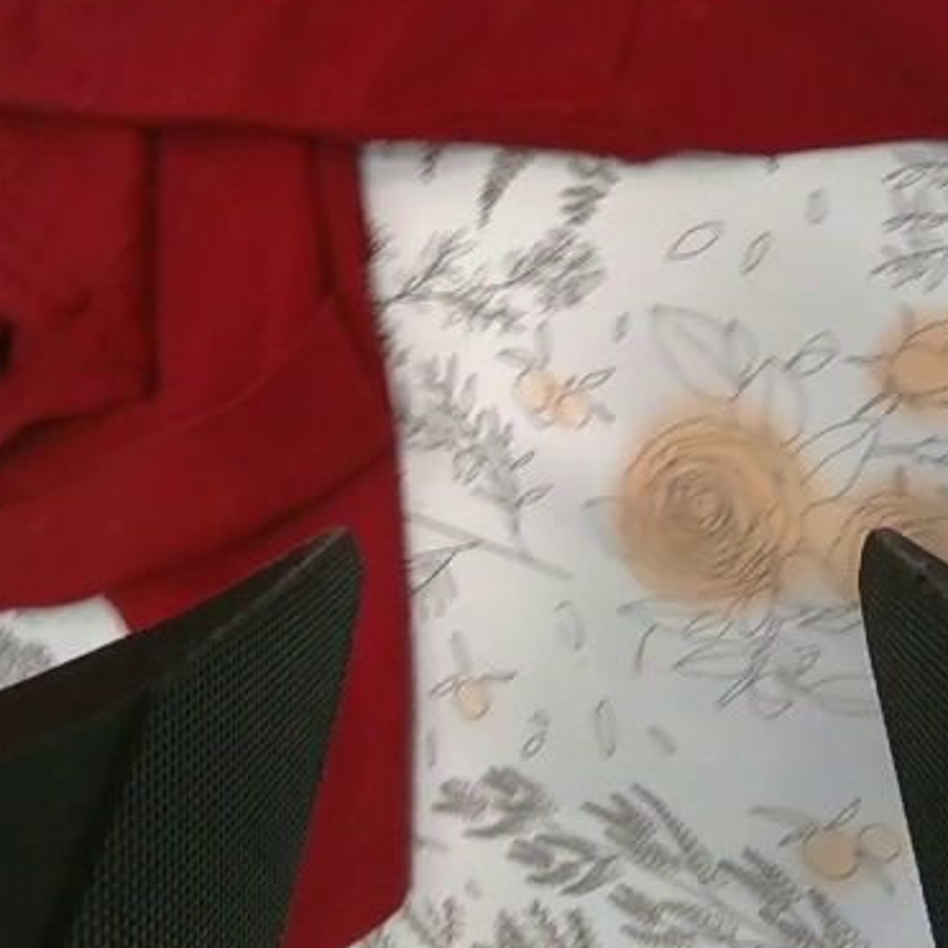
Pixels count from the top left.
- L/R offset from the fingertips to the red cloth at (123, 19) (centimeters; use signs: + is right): -10.9
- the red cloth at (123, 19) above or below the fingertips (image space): above
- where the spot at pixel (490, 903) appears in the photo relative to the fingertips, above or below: below
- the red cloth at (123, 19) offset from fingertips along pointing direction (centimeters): 13.0
